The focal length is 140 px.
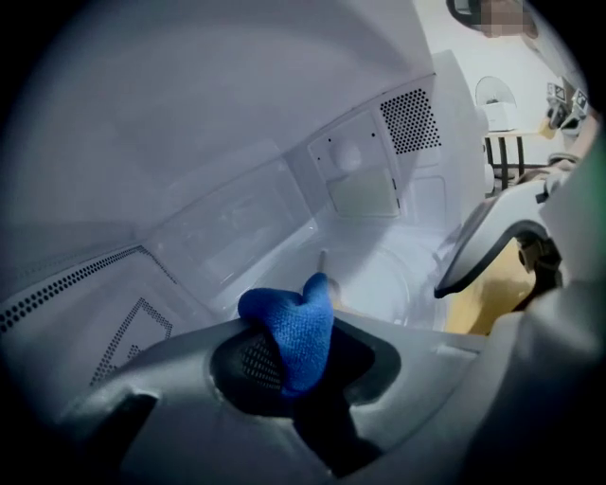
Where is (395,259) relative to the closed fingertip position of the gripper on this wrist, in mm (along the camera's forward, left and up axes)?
(55, -111, 30)

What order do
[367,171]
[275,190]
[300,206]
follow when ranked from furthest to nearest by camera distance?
[300,206]
[275,190]
[367,171]

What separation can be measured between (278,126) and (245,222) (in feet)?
0.547

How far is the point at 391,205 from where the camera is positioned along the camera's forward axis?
0.170 metres

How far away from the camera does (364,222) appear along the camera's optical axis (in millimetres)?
221

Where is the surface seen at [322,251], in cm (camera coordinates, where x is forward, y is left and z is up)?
(24.5, -3.3, -1.9)

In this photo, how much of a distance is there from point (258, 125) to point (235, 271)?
23.4cm

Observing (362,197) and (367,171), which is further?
(362,197)

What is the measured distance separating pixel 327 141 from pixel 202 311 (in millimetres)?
322

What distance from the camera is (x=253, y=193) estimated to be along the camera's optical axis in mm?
246

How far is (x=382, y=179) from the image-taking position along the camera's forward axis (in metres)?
0.158

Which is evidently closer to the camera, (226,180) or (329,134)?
(329,134)

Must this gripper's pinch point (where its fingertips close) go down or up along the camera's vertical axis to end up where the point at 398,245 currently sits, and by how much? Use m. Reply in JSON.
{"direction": "up", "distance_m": 0.046}

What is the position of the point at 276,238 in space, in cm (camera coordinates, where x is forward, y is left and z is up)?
(29.3, 5.6, 0.5)

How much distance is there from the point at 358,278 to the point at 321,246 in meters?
0.105

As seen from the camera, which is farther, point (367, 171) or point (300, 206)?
point (300, 206)

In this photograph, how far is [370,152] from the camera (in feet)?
0.480

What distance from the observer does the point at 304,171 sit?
0.247 metres

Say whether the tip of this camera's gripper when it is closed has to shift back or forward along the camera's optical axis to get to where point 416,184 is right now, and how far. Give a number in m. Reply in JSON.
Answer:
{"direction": "forward", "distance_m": 0.021}

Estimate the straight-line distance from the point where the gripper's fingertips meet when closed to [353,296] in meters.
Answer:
0.060

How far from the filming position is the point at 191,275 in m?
0.194

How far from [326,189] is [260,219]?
0.437 feet

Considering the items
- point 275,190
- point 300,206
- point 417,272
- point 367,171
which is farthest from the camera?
point 300,206

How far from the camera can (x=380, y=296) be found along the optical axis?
135mm

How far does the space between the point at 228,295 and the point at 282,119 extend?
278 millimetres

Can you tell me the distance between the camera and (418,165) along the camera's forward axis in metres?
0.116

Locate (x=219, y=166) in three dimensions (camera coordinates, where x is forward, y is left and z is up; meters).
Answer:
(0.163, 0.112, 0.100)
